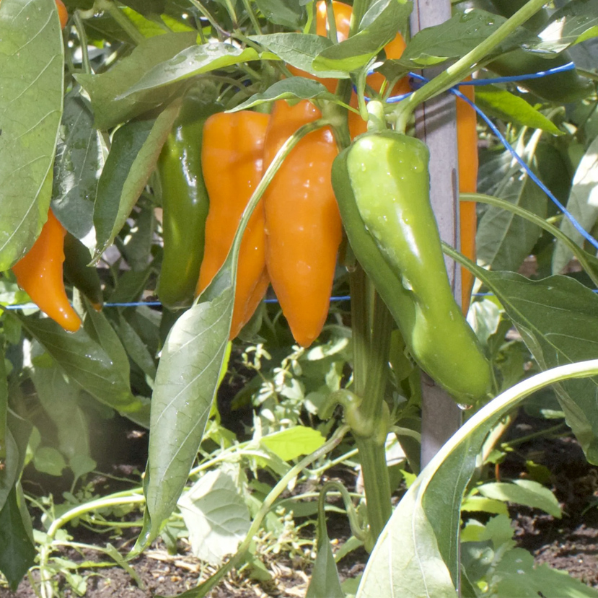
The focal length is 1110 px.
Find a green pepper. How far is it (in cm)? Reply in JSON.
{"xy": [408, 255], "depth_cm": 43.0}
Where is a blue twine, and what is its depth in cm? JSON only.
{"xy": [529, 171], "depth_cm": 54.7}
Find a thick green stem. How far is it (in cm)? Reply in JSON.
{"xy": [488, 44], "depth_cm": 43.5}
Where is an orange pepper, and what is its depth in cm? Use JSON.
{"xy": [53, 231], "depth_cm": 53.0}
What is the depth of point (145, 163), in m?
0.505
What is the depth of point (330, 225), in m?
0.502
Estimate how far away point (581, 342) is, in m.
0.494
